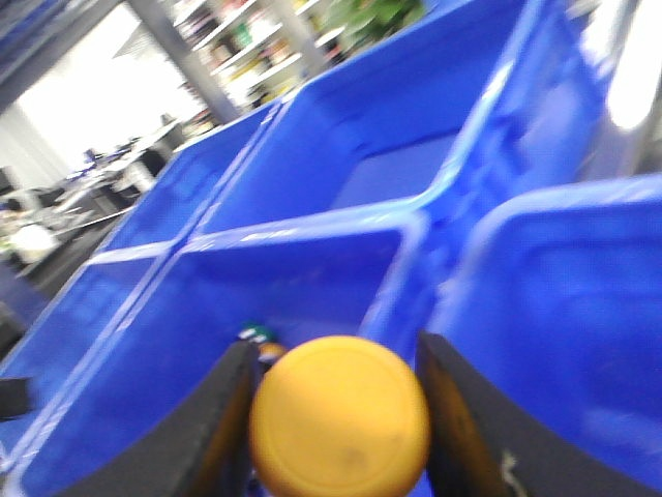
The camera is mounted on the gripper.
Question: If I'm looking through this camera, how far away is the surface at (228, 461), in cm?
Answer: 8.6 cm

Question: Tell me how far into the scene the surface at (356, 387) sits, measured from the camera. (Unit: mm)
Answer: 99 mm

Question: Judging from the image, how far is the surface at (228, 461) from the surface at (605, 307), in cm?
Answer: 31.0 cm

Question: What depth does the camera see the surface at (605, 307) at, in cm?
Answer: 32.7 cm

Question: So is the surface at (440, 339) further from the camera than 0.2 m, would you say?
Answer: no

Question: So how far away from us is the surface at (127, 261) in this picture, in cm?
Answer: 82.7 cm

